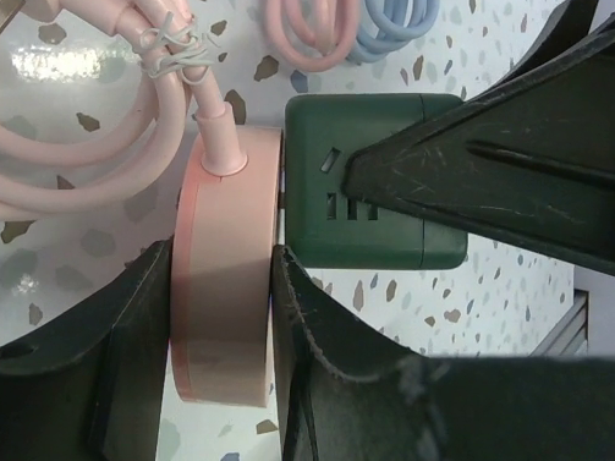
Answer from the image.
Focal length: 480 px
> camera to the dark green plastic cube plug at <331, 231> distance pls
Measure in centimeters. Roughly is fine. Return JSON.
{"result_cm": 15}
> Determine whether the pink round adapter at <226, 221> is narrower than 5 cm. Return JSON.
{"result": true}
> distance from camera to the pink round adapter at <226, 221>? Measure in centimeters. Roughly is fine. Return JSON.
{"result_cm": 13}
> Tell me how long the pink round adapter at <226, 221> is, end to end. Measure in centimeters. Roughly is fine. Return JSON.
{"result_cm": 7}
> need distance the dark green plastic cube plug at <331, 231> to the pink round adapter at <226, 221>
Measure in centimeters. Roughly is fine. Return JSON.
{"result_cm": 4}
